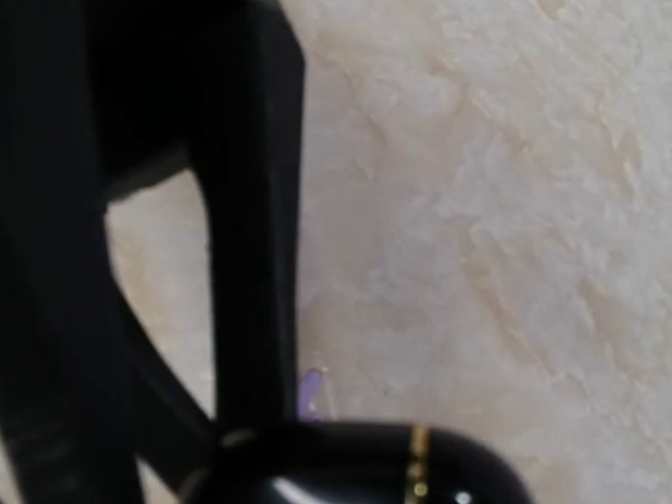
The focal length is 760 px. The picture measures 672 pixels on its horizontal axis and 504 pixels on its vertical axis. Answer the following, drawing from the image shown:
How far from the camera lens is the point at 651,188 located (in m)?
0.384

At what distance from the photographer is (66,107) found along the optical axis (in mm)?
64

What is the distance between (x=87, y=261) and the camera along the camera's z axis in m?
0.065

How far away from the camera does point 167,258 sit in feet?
0.954

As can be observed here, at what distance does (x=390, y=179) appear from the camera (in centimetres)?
33.8

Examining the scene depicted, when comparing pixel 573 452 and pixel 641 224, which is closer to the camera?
pixel 573 452

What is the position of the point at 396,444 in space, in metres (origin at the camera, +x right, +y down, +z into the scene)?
(0.007, 0.023, 0.088)

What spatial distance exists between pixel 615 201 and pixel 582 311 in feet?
0.233

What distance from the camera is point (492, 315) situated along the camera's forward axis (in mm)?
320

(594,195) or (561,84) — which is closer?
(594,195)

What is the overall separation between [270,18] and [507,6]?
33.9cm

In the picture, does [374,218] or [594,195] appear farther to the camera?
[594,195]

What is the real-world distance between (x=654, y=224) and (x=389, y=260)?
0.152 metres

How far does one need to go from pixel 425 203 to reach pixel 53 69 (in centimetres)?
28.2

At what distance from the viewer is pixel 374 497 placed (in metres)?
0.084

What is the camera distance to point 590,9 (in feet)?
1.450

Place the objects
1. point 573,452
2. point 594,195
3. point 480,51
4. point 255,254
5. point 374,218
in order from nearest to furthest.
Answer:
point 255,254 < point 573,452 < point 374,218 < point 594,195 < point 480,51

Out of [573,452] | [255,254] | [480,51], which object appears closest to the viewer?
[255,254]

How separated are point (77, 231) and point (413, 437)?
47 mm

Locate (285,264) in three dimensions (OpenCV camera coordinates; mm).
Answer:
(-7, 2, 113)

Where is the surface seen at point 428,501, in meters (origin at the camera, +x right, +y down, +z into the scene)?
(0.010, 0.028, 0.083)

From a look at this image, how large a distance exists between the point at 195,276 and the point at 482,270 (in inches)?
4.86

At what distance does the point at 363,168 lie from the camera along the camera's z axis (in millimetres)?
336
